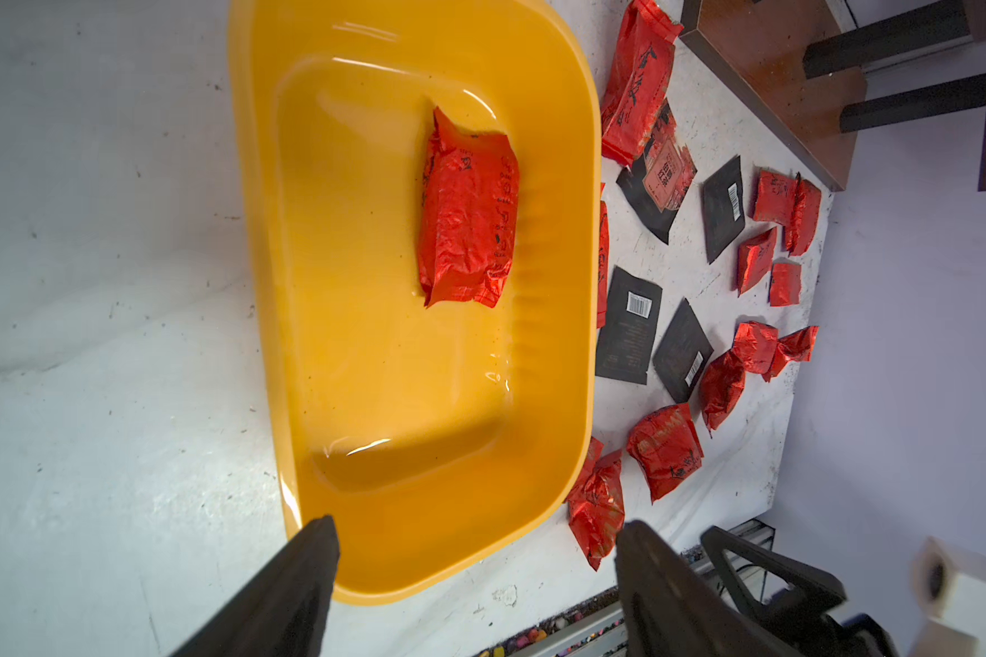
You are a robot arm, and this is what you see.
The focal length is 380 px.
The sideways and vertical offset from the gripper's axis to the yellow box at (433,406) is 1.2 inches to the left and 2.3 inches down.
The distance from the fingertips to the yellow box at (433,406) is 5.6 inches.
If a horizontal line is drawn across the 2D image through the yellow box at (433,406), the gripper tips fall below it.
